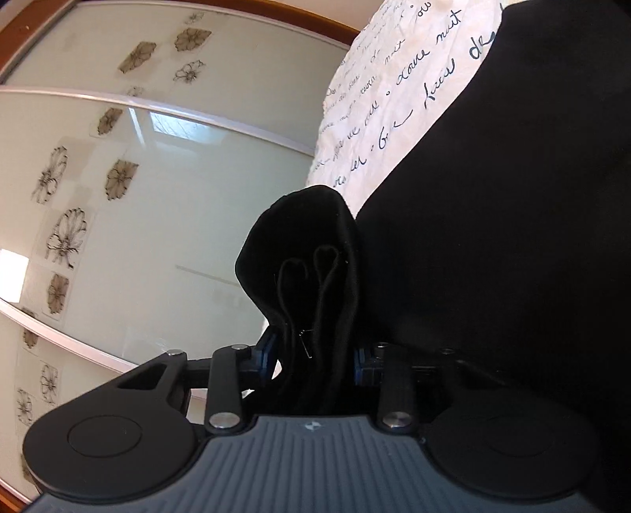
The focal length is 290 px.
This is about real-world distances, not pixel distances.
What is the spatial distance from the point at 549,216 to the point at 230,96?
40.31 inches

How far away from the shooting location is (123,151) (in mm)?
695

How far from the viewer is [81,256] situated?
0.62 meters

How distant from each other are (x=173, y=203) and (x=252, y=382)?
0.76m

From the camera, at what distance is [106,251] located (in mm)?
641

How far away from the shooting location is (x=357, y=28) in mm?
1049

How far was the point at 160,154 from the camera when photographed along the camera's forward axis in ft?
2.39

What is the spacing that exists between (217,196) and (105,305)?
428 mm

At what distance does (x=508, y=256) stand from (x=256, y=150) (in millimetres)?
839

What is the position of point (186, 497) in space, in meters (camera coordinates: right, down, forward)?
(-0.023, 0.041, 0.036)

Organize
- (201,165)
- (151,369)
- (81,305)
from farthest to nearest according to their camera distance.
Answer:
(201,165), (81,305), (151,369)

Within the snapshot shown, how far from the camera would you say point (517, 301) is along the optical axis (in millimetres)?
93

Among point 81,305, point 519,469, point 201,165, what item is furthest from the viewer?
point 201,165

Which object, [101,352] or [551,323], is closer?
[551,323]

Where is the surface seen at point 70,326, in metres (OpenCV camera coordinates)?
(-0.662, 0.160, 0.581)

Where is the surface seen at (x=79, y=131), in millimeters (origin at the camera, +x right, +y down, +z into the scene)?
(-766, -442, 653)

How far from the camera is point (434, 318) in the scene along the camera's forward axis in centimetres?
13.7

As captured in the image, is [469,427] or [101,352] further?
[101,352]

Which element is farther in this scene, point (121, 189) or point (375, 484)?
point (121, 189)

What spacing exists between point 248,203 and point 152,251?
29.3 centimetres

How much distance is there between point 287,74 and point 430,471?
1196 millimetres

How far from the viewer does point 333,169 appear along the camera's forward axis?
1.233ft

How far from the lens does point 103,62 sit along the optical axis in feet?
2.38
